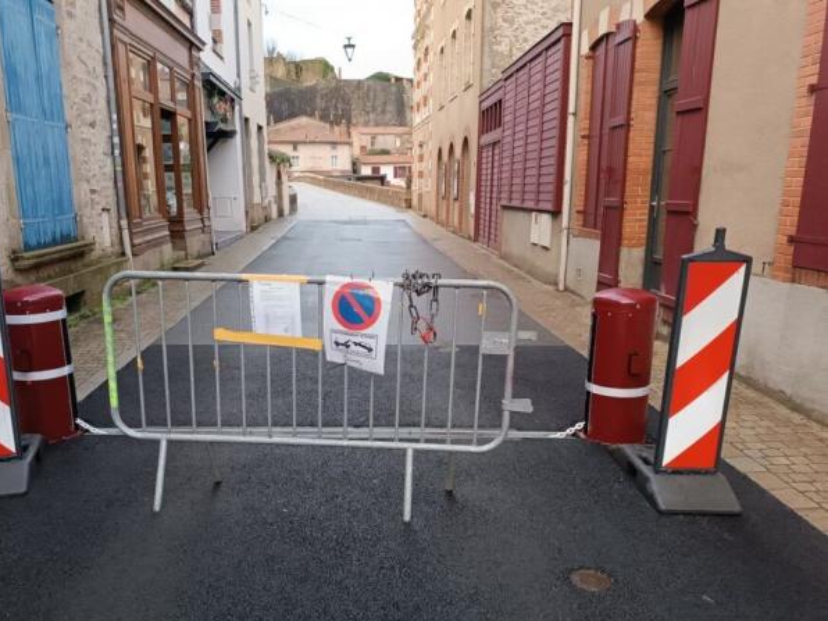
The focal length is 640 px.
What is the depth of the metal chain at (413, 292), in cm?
339.5
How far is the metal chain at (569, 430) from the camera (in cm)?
393.5
